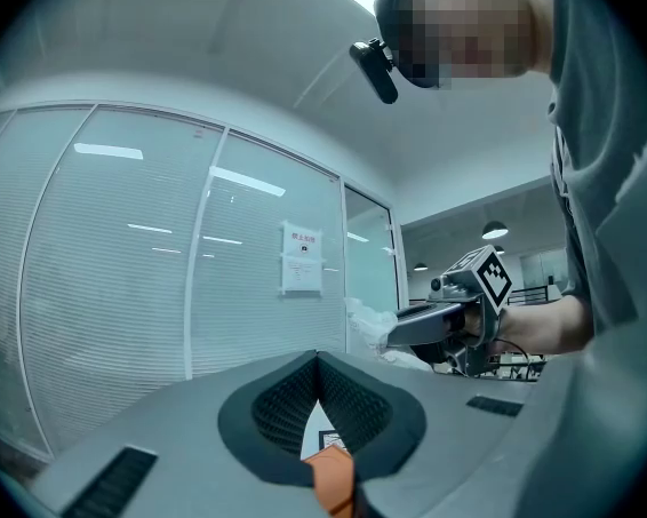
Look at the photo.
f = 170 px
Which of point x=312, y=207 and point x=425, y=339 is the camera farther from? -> Point x=312, y=207.
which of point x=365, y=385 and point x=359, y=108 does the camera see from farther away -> Point x=359, y=108.
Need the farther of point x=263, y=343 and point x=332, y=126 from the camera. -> Point x=332, y=126.
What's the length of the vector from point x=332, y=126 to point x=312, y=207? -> 1.24m.
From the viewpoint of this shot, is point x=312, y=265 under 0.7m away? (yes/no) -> No.
